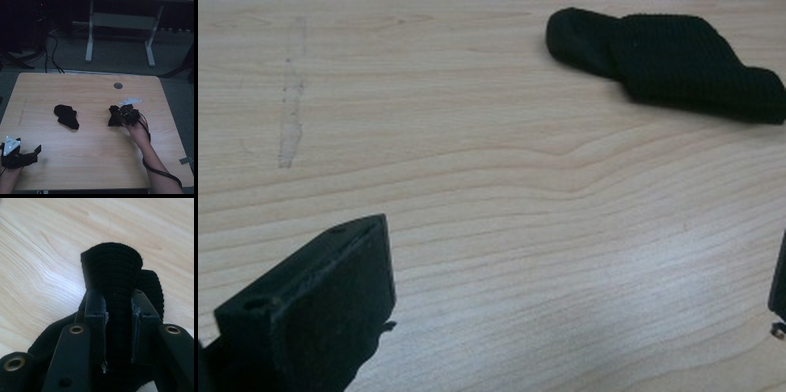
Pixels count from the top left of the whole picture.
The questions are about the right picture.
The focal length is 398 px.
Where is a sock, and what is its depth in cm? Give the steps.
Position in the image: (679, 62)
Edge pixels: (546, 36), (781, 80)
Apparent size = sqrt((781 - 546)^2 + (80 - 36)^2) = 239 px
Physical size: about 13.7 cm
Distance = focal length * physical size / apparent size = 398 * 13.7 / 239 = 22.8 cm
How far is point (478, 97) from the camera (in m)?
0.218
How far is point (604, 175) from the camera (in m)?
0.186
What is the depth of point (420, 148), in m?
0.186
